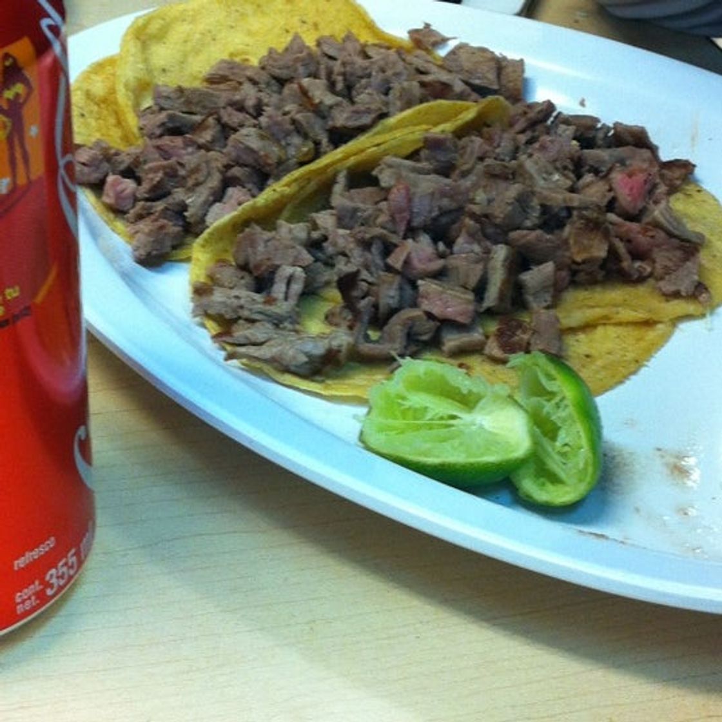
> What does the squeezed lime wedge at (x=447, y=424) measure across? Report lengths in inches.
1.1
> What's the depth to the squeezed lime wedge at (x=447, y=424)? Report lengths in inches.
16.6
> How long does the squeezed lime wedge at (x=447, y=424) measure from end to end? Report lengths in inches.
1.7
